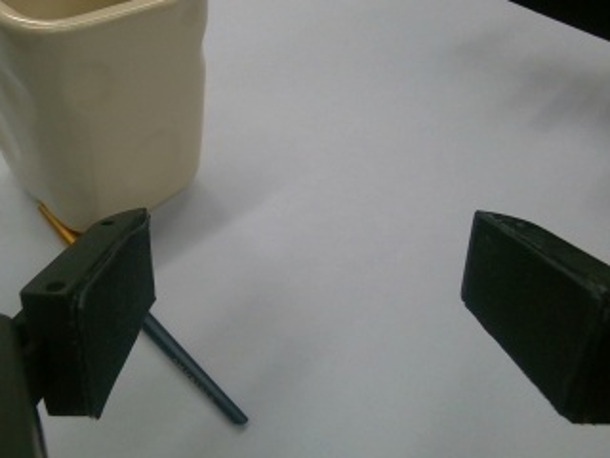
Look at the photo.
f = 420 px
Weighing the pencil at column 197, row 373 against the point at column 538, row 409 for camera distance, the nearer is the pencil at column 197, row 373.
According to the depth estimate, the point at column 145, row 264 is 91 mm from the camera.
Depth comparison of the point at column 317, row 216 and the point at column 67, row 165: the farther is the point at column 317, row 216.
